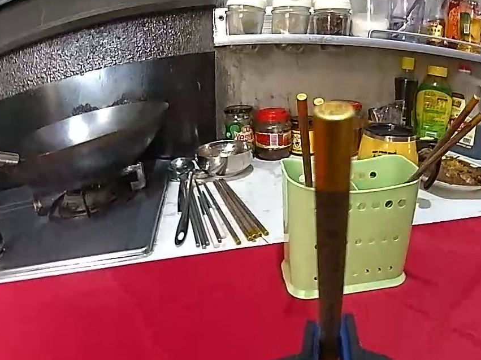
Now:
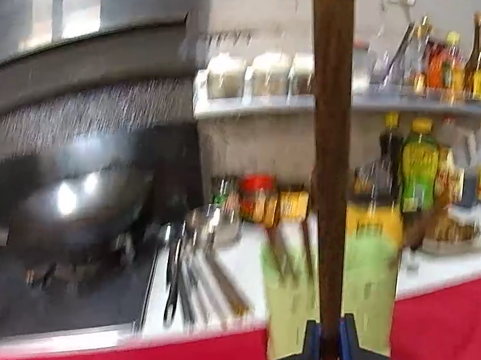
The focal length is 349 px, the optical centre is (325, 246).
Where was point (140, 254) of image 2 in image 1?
[151, 183]
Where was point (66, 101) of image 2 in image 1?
[78, 37]
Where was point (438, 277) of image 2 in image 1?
[450, 214]
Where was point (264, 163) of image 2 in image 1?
[278, 98]
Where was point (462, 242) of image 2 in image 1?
[473, 185]
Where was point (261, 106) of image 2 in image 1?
[280, 41]
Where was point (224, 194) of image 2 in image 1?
[238, 124]
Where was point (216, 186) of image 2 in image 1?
[230, 116]
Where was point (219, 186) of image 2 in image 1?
[233, 116]
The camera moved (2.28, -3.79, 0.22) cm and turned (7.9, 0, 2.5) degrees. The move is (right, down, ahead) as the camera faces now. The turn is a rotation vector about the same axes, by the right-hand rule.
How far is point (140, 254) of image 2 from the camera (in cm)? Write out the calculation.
In image 1: (151, 183)
Lens distortion: too large to triangulate
Depth ≈ 64.1 cm
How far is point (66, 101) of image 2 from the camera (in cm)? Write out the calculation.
In image 1: (78, 37)
Lens distortion: too large to triangulate
Depth ≈ 58.5 cm
